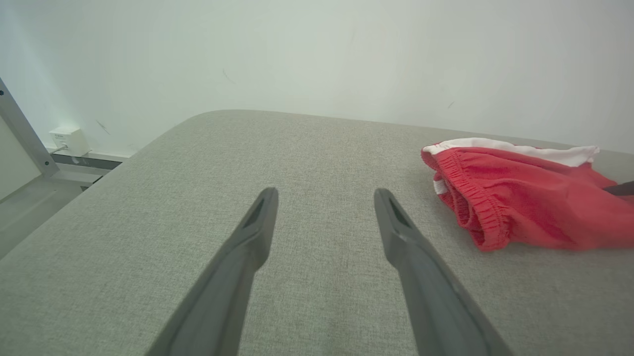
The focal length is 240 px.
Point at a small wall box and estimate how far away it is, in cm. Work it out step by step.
Pixel: (69, 139)
Edges: (63, 126), (77, 155)
Span in pixels = √((77 − 63)² + (155 − 126)²) = 32 px
Actual span ≈ 10.6 cm
Distance from the camera = focal length × actual span / span in pixels = 240 × 10.6 / 32 = 79.5 cm
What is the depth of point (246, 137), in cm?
37.3
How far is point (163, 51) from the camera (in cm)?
60.6
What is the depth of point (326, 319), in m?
0.17
